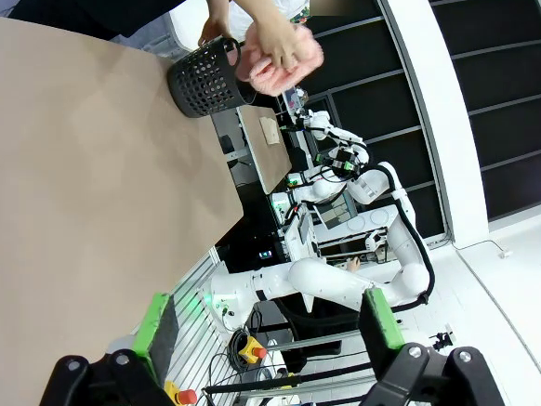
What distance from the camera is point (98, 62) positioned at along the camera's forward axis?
0.624 meters

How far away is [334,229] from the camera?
324.4cm

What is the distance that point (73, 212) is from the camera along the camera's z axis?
0.485 meters

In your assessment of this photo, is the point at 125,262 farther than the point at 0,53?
Yes

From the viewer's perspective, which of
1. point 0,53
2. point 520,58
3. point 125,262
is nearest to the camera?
point 0,53

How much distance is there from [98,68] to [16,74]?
240 millimetres

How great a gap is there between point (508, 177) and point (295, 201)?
3.184 m

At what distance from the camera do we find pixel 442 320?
2.582 metres

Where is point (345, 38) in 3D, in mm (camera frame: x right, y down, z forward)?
(953, -2097, 3887)

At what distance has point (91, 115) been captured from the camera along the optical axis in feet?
1.888

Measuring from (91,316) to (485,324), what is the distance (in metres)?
2.751

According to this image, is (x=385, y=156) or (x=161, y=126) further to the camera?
(x=385, y=156)

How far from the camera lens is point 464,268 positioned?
3229 mm

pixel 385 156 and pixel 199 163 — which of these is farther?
pixel 385 156

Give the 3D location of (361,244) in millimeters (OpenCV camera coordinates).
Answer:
(1283, 591, 4642)

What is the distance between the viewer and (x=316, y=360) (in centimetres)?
303.1

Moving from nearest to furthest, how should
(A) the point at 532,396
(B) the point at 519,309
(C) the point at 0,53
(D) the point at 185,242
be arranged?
(C) the point at 0,53, (D) the point at 185,242, (A) the point at 532,396, (B) the point at 519,309

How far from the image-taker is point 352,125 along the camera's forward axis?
415.7 centimetres

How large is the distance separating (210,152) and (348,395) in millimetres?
2068

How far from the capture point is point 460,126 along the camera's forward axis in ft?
11.638

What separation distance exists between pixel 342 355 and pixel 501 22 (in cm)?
435.3

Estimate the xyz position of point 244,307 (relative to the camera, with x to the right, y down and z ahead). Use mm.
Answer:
(-86, 353, 1096)

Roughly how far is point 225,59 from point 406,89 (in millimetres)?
3685
